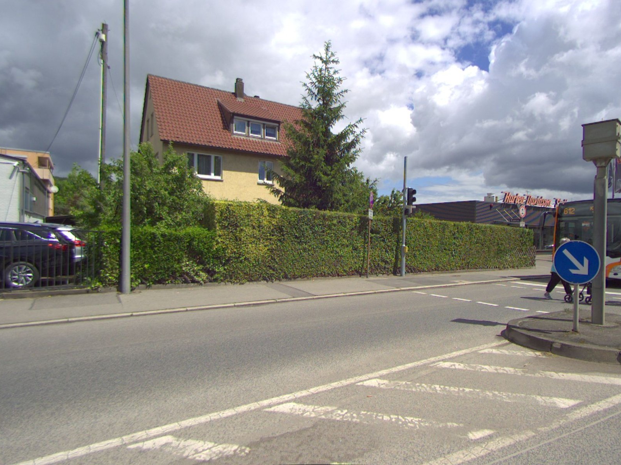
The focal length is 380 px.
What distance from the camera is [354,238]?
12962 mm

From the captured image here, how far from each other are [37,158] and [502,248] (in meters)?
53.5

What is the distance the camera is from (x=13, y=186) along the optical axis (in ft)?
81.1

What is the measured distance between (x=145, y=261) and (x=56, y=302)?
208 cm

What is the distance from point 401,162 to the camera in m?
14.0

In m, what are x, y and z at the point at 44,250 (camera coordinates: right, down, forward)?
(-6.07, 0.41, 8.95)

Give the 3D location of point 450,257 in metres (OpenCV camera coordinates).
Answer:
(5.87, 1.03, 15.84)

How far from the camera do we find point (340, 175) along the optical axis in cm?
1643

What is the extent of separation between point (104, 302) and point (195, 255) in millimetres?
2717

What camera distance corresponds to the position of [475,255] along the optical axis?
16.9 metres

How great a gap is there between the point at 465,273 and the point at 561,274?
30.6 feet

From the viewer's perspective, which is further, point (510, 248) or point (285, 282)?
point (510, 248)

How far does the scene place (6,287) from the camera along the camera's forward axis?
8.27 metres

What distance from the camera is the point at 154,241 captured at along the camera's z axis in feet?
31.2

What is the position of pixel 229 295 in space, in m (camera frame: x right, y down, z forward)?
(-1.87, 1.41, 8.87)

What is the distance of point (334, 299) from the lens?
8926mm

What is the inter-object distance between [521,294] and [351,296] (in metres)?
4.61

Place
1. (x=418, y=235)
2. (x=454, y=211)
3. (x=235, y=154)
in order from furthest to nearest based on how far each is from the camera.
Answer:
1. (x=454, y=211)
2. (x=235, y=154)
3. (x=418, y=235)

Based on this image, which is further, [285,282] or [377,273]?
[377,273]

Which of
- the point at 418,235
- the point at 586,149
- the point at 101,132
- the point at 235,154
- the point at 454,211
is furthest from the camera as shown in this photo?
the point at 454,211

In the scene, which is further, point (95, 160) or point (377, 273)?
point (377, 273)

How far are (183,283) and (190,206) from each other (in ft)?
6.46

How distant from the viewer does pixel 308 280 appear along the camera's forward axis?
448 inches
